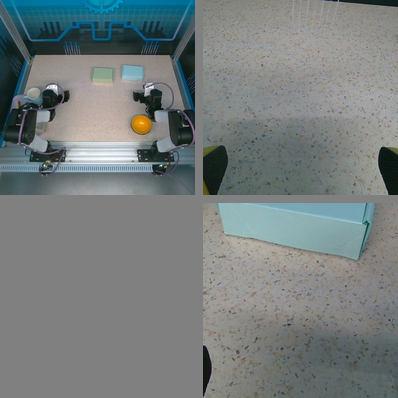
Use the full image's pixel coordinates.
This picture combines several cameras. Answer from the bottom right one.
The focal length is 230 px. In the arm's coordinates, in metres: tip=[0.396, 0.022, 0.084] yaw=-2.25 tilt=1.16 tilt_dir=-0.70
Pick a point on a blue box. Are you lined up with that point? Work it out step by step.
Blue box: pixel (294, 205)
Going straight down, the gripper lands at: (313, 397)
Error right in the image ≈ -0.021 m
Error up in the image ≈ 0.153 m
Image right, in the arm's axes = (cos(yaw), sin(yaw)) = (cos(-2.25), sin(-2.25)) = (-0.628, -0.778)
Image up, in the arm's axes = (-sin(yaw), cos(yaw)) = (0.778, -0.628)
Move = error right × image right + error up × image up = -0.021 × (-0.628, -0.778) + 0.153 × (0.778, -0.628) = (0.132, -0.080) m
Goal = tip + move = (0.396, 0.022) + (0.132, -0.080) = (0.528, -0.058) m
Distance to move = √(0.132² + (-0.080)²) = 0.154 m
Lined up (within 0.02 m)? 0.154 ≥ 0.02, so no
